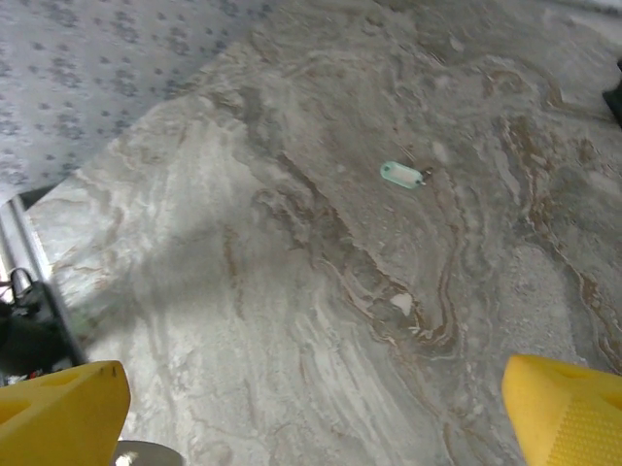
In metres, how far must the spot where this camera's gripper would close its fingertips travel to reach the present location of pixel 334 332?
0.27

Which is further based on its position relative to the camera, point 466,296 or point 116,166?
point 116,166

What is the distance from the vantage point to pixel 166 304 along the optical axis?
43.1 cm

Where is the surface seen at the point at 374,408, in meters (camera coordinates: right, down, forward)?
(0.053, 0.148, 0.319)

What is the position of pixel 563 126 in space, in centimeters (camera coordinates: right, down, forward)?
(26.2, -11.2, 39.2)

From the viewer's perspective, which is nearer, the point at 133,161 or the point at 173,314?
the point at 173,314

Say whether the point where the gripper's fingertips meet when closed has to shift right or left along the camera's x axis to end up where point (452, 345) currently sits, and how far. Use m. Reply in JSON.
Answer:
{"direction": "right", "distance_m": 0.119}

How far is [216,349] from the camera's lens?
387 mm

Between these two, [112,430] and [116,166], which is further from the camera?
[116,166]

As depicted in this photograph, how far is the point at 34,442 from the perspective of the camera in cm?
6.5

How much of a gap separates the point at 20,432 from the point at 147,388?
14.55 inches

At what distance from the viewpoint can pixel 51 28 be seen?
0.53m

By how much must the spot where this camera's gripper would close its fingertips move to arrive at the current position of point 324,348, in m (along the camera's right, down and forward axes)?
(0.010, 0.072, 0.262)

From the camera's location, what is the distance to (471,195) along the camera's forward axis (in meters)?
0.39

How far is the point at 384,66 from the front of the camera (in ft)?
1.69

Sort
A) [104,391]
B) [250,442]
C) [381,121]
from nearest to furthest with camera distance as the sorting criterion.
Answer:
[104,391] < [250,442] < [381,121]

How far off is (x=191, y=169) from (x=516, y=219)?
40.6cm

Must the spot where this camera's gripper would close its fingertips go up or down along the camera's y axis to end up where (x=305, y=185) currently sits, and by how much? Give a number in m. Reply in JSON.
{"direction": "up", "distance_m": 0.092}

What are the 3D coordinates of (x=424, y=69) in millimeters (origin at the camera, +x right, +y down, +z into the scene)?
(145, -213, 489)

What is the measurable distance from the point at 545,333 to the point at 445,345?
80 millimetres

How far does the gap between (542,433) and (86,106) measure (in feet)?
2.36

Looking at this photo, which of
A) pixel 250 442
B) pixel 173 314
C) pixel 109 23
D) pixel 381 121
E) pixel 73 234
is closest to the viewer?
pixel 250 442

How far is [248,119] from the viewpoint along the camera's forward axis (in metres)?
0.54

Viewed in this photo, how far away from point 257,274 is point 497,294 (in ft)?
0.78

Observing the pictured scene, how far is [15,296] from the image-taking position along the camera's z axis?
48.5 centimetres

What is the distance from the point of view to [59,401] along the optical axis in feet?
0.23

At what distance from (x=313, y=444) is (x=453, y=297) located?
17.6cm
